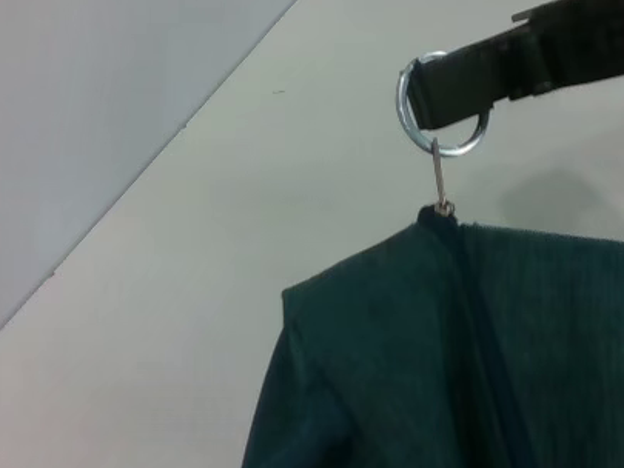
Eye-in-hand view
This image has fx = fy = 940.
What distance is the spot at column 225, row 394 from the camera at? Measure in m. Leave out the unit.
0.456
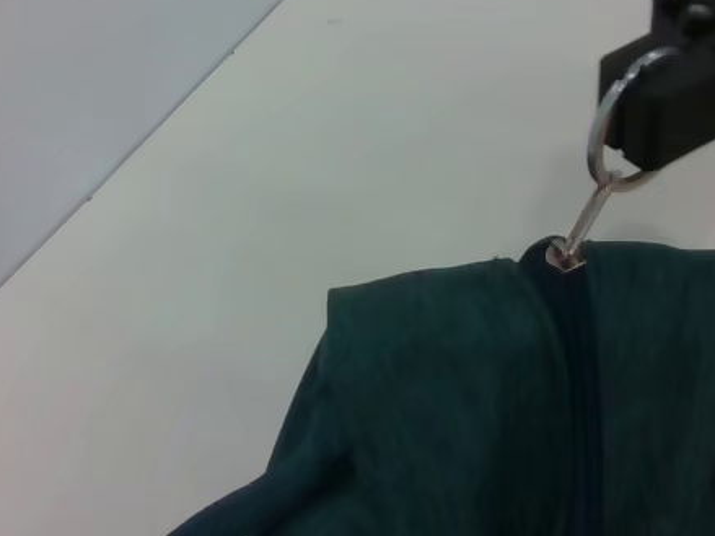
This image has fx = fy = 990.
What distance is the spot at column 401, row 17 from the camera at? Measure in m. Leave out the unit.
0.596
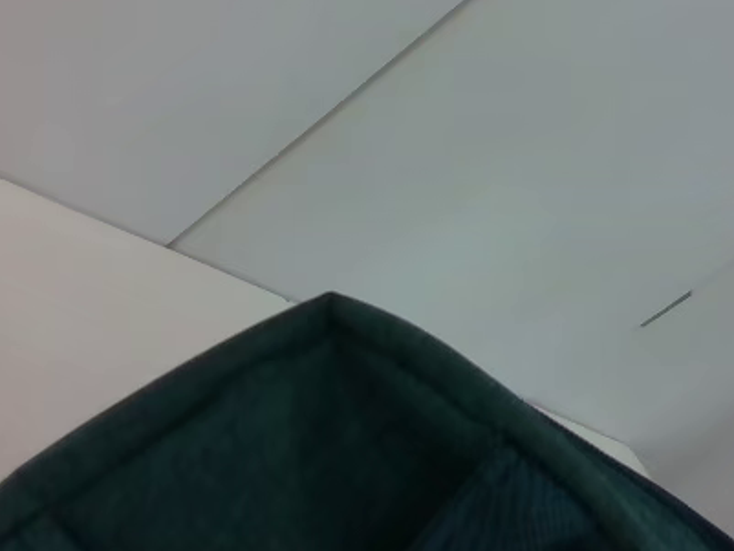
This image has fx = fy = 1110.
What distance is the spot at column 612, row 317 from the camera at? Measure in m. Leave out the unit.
0.777
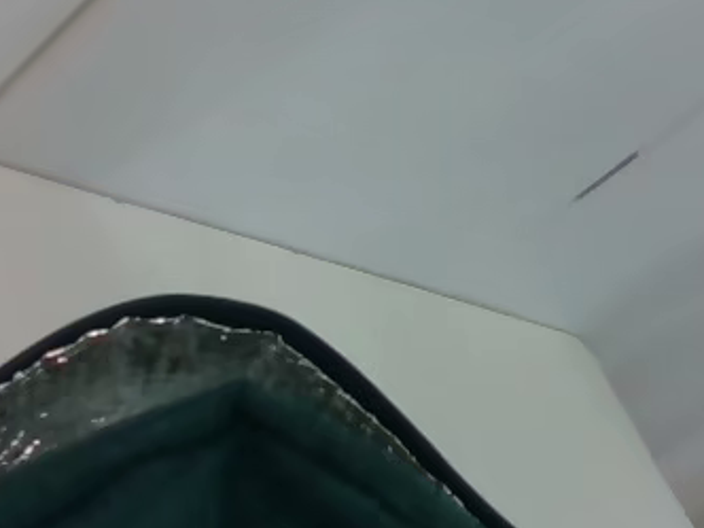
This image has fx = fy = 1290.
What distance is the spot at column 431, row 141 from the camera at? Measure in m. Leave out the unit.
0.644
